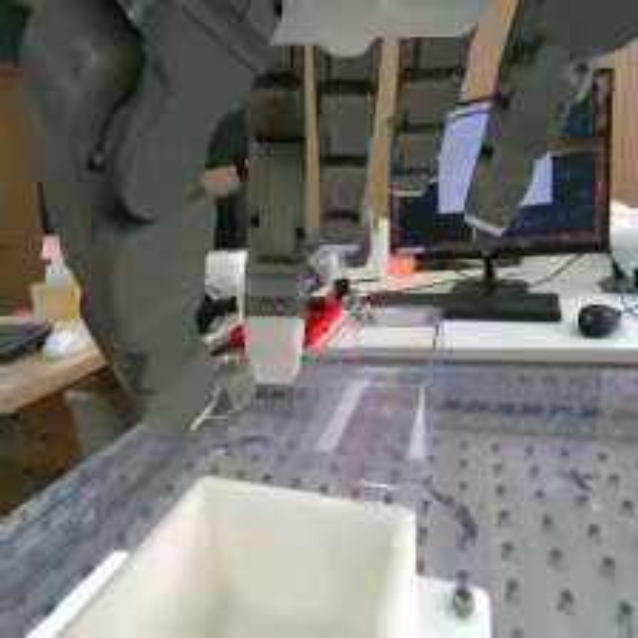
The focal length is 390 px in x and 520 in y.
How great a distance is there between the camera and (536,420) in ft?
1.121

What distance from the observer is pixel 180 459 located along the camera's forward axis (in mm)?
343

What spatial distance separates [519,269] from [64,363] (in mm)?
1256

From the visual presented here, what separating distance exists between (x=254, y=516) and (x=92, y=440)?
2076 mm

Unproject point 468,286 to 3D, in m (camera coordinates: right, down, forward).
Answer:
(0.410, -0.067, 1.100)

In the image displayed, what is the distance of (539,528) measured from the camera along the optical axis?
233 millimetres

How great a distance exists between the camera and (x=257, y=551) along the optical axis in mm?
187

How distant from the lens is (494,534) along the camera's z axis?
234mm

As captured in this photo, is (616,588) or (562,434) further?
(562,434)

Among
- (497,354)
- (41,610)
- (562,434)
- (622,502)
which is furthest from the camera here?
(497,354)

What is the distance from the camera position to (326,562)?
0.581 ft

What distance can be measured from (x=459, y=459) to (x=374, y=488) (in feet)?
0.243

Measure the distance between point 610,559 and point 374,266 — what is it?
1.337 metres

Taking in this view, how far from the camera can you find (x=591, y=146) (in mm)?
916

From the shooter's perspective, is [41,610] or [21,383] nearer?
[41,610]

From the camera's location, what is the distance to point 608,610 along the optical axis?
185mm

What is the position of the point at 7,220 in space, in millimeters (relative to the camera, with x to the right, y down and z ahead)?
(-3133, -725, 3837)
